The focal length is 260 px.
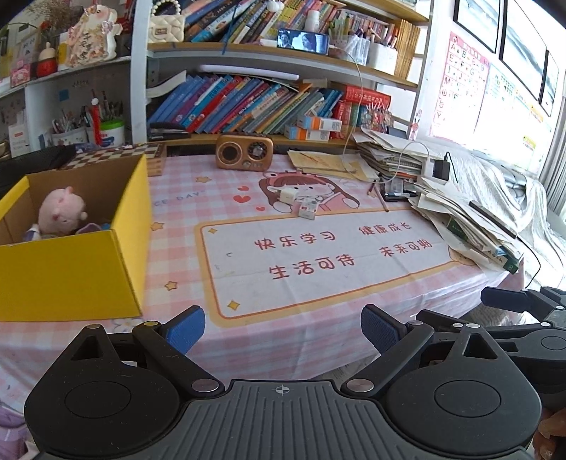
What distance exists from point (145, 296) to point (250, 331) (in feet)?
0.445

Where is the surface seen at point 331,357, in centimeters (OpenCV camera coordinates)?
(7.2, 16.9, 36.7)

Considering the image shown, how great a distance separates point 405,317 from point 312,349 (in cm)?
16.0

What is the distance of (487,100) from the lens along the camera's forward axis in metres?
1.208

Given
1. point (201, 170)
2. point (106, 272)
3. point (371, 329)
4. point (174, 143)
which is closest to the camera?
point (371, 329)

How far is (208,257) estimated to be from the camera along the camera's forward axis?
0.359m

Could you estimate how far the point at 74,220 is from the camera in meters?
0.279

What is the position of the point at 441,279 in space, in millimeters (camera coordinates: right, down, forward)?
(268, 59, 390)

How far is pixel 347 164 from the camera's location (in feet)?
2.497

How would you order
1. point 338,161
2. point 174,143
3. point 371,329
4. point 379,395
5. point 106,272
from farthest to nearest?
point 338,161, point 174,143, point 106,272, point 371,329, point 379,395

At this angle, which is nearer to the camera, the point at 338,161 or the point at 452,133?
the point at 338,161

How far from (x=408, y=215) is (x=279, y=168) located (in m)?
0.348

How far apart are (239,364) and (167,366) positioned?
25.6 cm

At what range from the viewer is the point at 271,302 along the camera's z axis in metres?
0.311

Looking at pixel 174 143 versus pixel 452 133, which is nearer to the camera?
pixel 174 143

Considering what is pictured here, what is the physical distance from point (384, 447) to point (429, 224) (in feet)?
1.986

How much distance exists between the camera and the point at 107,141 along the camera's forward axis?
620 mm

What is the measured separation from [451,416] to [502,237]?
0.601 metres

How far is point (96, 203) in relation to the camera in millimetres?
356

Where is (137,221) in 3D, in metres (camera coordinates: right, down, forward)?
(-0.180, -0.028, 0.289)

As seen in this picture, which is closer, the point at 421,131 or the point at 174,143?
the point at 174,143

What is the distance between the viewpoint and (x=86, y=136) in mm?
661

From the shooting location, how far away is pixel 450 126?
128.1 centimetres
